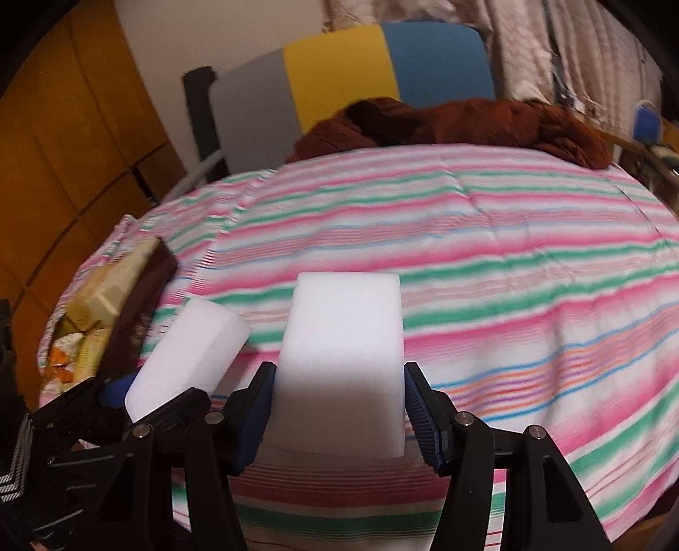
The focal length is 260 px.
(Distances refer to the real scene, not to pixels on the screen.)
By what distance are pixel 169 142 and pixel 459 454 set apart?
1.755 meters

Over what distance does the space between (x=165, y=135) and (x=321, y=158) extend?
1.350m

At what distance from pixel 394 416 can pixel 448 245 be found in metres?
0.179

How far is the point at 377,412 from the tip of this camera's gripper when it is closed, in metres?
0.034

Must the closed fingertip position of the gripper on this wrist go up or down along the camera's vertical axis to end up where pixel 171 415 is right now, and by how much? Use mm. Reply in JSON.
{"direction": "down", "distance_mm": 20}

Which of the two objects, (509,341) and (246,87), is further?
(246,87)

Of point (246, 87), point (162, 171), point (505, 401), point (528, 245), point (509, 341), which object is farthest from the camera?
point (162, 171)

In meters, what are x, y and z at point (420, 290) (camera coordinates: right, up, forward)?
(0.065, 0.005, 0.199)

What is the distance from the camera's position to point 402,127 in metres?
0.505

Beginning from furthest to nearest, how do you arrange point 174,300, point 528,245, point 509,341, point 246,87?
point 246,87, point 174,300, point 528,245, point 509,341

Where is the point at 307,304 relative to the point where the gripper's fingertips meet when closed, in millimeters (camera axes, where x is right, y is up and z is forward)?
(-17, 33, 7)

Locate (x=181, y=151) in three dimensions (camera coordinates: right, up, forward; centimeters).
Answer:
(-93.9, 87.8, 117.8)

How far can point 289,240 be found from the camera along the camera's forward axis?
0.912 ft

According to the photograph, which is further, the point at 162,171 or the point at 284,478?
the point at 162,171

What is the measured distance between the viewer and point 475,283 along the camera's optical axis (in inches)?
7.54

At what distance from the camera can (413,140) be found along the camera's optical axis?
19.61 inches

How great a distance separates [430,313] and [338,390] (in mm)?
105

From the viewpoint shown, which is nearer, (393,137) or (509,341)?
(509,341)

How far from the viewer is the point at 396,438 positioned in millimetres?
95

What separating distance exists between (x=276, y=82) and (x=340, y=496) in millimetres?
1122

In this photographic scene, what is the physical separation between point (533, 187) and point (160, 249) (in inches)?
19.96

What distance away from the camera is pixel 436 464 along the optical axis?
6.2 cm

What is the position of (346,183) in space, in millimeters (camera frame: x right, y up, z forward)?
(12, 158, 339)

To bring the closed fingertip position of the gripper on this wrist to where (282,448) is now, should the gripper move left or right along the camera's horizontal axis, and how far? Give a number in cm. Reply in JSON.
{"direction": "left", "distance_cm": 2.5}

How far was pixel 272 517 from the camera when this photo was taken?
0.110m

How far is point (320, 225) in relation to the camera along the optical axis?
0.935ft

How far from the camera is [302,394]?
4.23 inches
